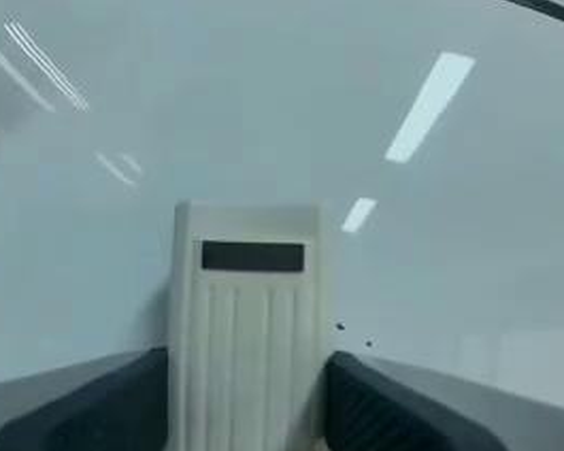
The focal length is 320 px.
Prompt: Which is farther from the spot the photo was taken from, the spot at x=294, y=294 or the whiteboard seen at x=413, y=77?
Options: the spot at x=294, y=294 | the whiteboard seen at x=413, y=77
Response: the whiteboard seen at x=413, y=77

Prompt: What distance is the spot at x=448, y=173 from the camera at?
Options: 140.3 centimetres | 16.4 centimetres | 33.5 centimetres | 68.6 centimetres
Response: 16.4 centimetres

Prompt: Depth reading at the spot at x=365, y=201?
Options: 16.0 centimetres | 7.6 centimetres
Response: 16.0 centimetres

